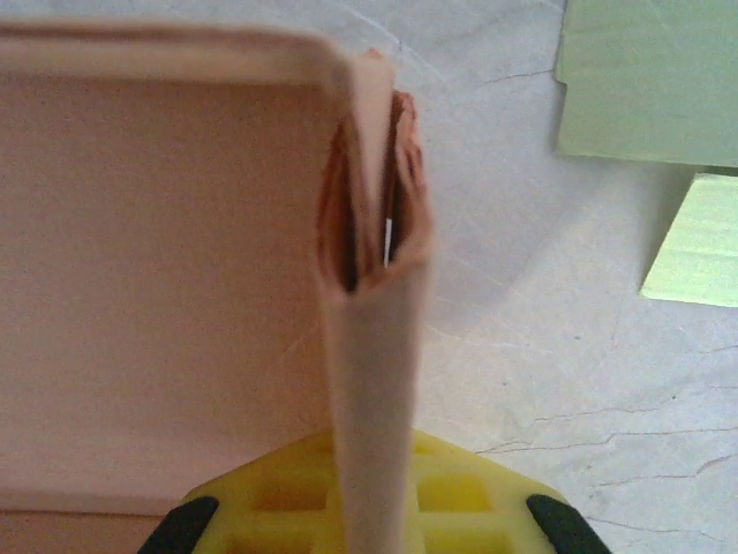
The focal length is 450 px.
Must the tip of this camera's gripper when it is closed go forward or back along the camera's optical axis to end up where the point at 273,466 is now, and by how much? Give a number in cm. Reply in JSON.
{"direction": "back", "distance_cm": 2.1}

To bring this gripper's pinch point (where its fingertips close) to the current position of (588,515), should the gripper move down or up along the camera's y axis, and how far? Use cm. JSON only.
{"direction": "down", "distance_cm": 3.8}

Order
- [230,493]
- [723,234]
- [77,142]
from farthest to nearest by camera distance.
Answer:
1. [723,234]
2. [77,142]
3. [230,493]

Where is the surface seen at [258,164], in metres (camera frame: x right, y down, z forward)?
(-0.022, -0.024, 0.096)

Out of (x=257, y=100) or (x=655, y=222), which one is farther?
(x=655, y=222)

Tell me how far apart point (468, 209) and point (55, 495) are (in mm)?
127

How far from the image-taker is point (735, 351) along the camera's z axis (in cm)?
12.8

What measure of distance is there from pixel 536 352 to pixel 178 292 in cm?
9.2

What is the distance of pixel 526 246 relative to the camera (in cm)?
11.2

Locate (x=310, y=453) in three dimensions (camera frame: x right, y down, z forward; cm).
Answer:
(-0.9, 3.0, 7.7)

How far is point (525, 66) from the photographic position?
0.331 feet

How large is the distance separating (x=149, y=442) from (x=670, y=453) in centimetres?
14.9

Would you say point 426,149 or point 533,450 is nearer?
point 426,149

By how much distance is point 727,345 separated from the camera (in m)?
0.128

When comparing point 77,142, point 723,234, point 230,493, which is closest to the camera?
point 230,493

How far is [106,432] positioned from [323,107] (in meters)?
0.093

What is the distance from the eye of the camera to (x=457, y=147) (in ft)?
0.341

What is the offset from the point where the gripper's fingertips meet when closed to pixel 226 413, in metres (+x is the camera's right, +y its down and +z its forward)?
(-0.036, -0.001, 0.020)

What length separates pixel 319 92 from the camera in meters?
0.093

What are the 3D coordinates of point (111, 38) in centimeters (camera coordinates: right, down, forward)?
(-5.0, -4.7, 8.8)

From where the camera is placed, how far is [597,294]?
0.389 feet

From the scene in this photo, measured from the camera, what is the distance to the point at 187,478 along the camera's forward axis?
11.7cm

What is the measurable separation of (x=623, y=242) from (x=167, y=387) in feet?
0.391

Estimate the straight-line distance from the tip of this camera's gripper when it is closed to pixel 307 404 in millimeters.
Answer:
26

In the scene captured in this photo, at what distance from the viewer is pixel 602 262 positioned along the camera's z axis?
0.381ft

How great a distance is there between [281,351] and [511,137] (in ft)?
0.242

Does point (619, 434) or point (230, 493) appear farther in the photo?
point (619, 434)
